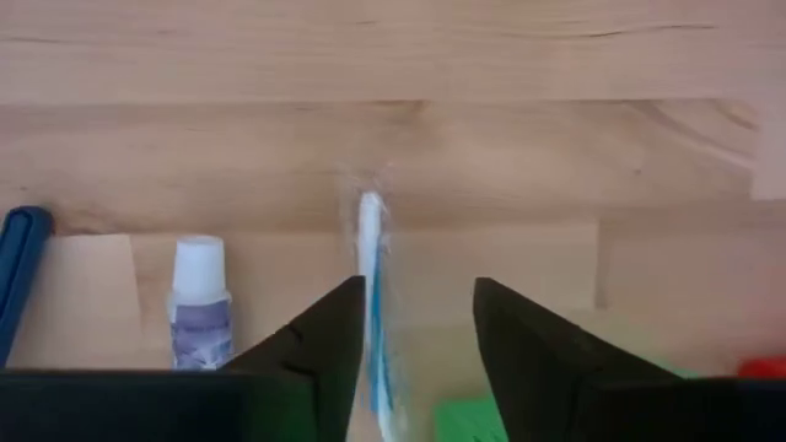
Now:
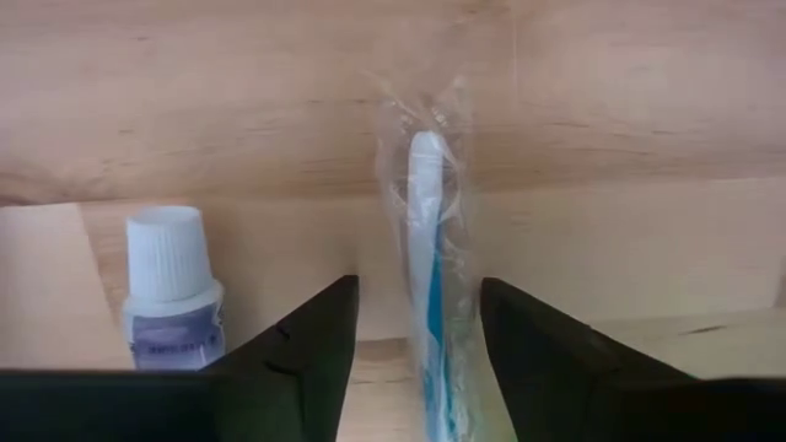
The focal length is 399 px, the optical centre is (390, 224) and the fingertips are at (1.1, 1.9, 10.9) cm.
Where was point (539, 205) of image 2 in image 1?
[440, 239]
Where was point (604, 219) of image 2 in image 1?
[482, 249]
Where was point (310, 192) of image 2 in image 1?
[293, 228]
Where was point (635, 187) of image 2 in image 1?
[500, 229]
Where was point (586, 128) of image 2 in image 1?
[469, 193]
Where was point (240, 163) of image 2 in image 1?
[246, 209]
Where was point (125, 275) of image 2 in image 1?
[169, 279]
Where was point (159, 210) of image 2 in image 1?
[193, 237]
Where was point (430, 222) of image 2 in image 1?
[372, 249]
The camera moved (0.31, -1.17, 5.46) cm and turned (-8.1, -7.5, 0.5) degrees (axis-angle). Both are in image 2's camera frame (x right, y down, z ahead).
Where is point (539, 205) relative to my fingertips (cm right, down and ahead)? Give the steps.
Same point in image 1: (440, 239)
Lens distortion: small
Without the rotation = (440, 239) rotated by (8.1, 7.5, -0.5) degrees = (495, 181)
Shift in x = 495 - 539 = -44 px
Pixels from centre = 495 - 390 = 105 px
Depth = (focal length · move right - pixels from centre · move ahead) / shift = (399 · 0.31 - 105 · 5.46) / (-44) = (123.69 - 573.3) / (-44) = -449.61 / (-44) = 10.2 cm
Right of the camera = (x - centre x) · depth / focal length = (539 - 390) · 10.2 / 399 = 3.8 cm
Down from the camera = (y - centre y) · depth / focal length = (205 - 224) · 10.2 / 399 = -0.5 cm
From the fingertips = (right, down, depth) - fingertips = (3.8, -0.5, 10.2) - (1.1, 1.9, 10.9) = (2.7, -2.4, -0.7) cm
Would closing now pinch that exact spot? no
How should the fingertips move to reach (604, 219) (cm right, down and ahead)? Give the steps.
Same point in image 1: (482, 249)
Lens distortion: small
Without the rotation = (482, 249) rotated by (8.1, 7.5, -0.5) degrees = (539, 191)
Shift in x = 539 - 604 = -65 px
Pixels from centre = 539 - 390 = 149 px
Depth = (focal length · move right - pixels from centre · move ahead) / shift = (399 · 0.31 - 149 · 5.46) / (-65) = (123.69 - 813.54) / (-65) = -689.85 / (-65) = 10.6 cm
Right of the camera = (x - centre x) · depth / focal length = (604 - 390) · 10.6 / 399 = 5.7 cm
Down from the camera = (y - centre y) · depth / focal length = (219 - 224) · 10.6 / 399 = -0.1 cm
From the fingertips = (right, down, depth) - fingertips = (5.7, -0.1, 10.6) - (1.1, 1.9, 10.9) = (4.6, -2.0, -0.3) cm
Would closing now pinch that exact spot? no
